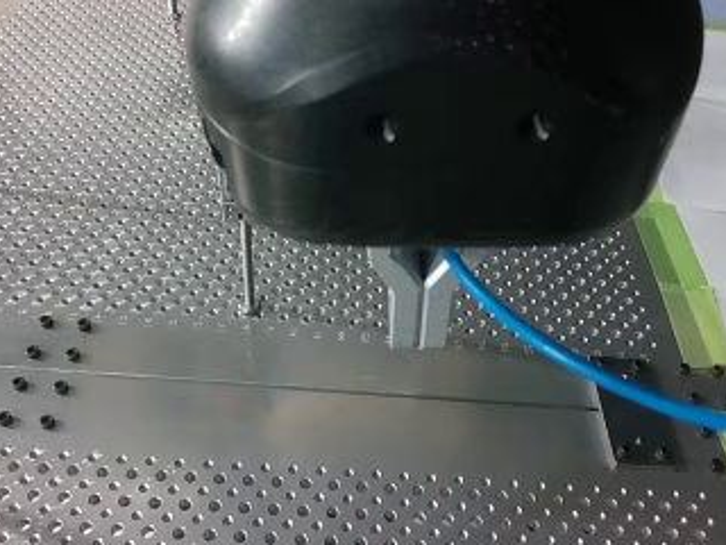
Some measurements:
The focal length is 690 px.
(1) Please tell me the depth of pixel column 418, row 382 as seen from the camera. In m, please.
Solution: 0.552 metres
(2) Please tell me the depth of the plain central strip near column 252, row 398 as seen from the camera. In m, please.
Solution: 0.528 metres
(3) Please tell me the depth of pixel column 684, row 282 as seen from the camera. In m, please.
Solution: 0.657 metres
